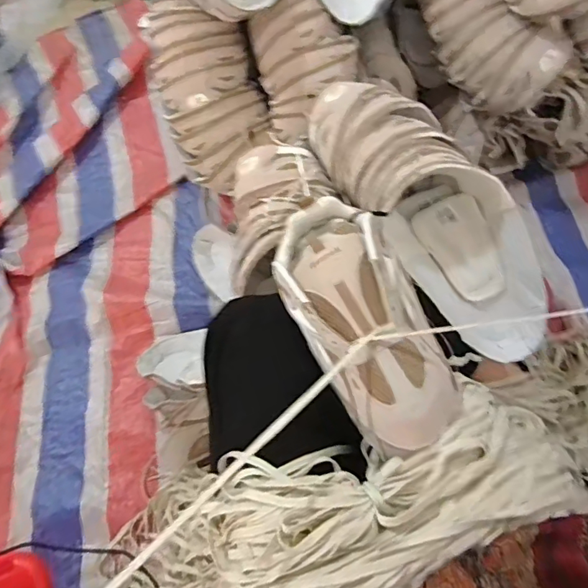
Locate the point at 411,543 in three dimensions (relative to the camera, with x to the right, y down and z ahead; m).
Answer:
(0.095, 0.193, 0.394)

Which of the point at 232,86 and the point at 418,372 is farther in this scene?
the point at 232,86

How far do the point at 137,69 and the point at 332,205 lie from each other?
79.8cm

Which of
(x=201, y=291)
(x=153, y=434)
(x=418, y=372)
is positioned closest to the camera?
(x=418, y=372)

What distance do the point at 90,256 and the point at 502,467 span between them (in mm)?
815

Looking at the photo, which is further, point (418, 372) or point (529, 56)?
point (529, 56)

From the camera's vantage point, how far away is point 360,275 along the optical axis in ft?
1.491

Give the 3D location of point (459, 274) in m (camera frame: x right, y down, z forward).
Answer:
(0.208, -0.027, 0.580)

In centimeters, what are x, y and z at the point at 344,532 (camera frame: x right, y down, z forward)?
(4.2, 18.8, 40.6)

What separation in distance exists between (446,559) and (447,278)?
0.307 meters

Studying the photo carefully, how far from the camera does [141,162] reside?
1.015 m

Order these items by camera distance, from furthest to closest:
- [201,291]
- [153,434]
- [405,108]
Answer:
[201,291]
[153,434]
[405,108]

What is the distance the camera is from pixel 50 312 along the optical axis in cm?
90.0

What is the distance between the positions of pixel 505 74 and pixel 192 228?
628 mm

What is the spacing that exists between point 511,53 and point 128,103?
31.96 inches

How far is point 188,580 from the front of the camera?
664 millimetres

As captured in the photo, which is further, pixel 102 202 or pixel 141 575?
pixel 102 202

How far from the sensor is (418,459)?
41.5 cm

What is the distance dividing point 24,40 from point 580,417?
1457 millimetres

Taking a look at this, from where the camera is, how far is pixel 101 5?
122.5cm

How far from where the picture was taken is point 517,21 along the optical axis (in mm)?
655

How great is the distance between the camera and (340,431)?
51.9 cm

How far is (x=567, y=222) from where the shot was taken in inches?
32.92
